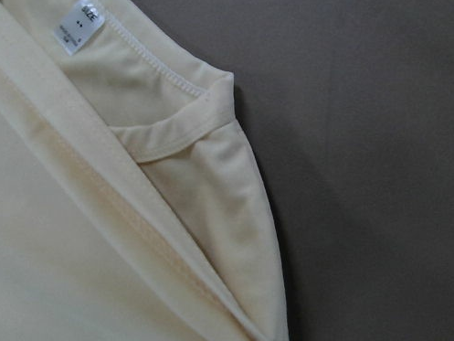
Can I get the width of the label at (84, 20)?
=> 1.0in
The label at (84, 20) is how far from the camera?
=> 8.5in
